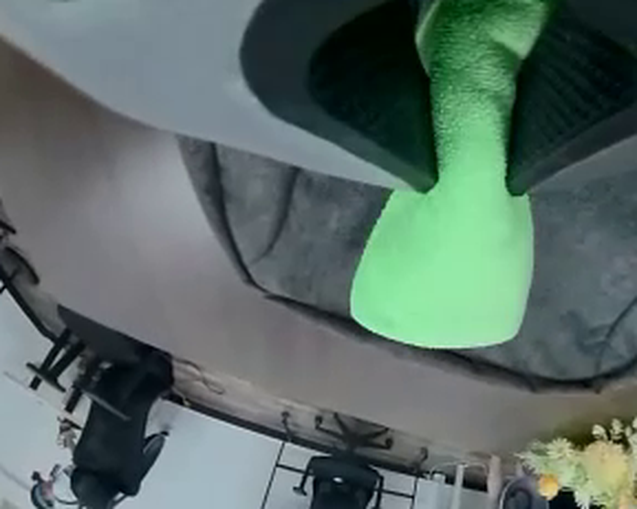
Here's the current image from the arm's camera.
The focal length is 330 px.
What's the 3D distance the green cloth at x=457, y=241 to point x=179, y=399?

Somewhere around 3.65 meters.

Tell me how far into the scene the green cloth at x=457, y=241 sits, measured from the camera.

It's roughly 0.10 meters from the lens.

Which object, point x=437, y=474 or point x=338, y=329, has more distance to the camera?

Point x=437, y=474, I'd say.

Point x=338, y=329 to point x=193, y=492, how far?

They're about 3.25 meters apart.

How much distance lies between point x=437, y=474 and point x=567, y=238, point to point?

Close to 3.35 meters.

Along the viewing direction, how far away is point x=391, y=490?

Its depth is about 2.49 meters.

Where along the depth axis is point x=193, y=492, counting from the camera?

Somewhere near 2.58 meters.

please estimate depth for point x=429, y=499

Its depth is about 2.47 meters.

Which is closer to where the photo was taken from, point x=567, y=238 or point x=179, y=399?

Pretty sure it's point x=567, y=238.

